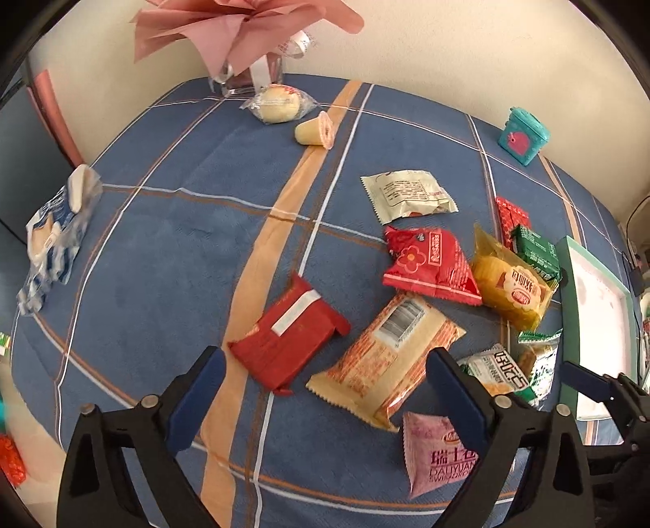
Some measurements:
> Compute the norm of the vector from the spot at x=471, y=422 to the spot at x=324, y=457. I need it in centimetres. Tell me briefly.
About 11.8 cm.
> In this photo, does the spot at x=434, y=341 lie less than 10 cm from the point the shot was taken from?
no
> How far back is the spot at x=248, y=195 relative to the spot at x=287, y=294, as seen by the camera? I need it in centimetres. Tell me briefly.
Something like 6.3 cm.
